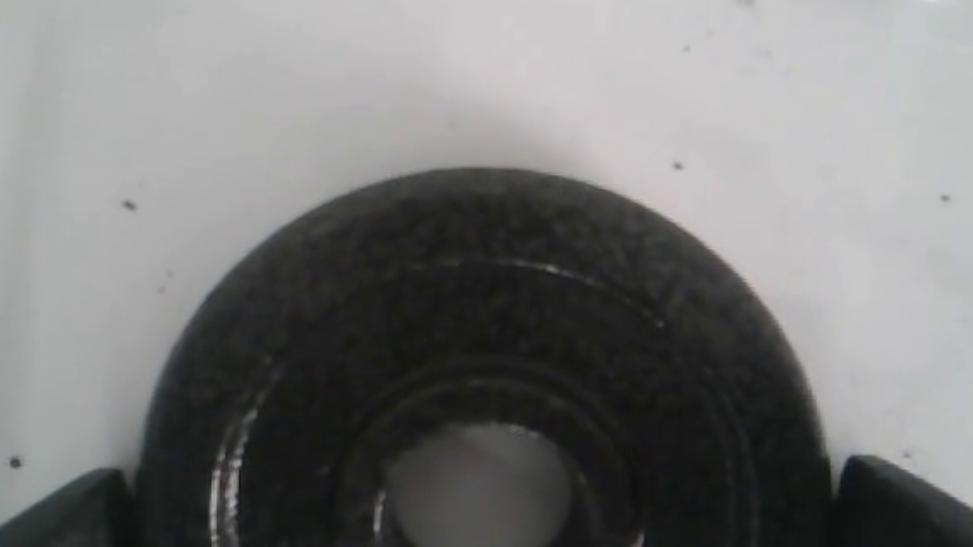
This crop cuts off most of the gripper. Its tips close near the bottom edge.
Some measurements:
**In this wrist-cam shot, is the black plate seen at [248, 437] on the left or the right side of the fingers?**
Left.

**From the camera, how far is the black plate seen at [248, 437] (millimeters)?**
97 millimeters.

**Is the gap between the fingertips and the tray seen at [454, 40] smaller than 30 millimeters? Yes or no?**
No.

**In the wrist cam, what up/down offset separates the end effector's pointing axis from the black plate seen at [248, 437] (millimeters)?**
Up by 25 millimeters.

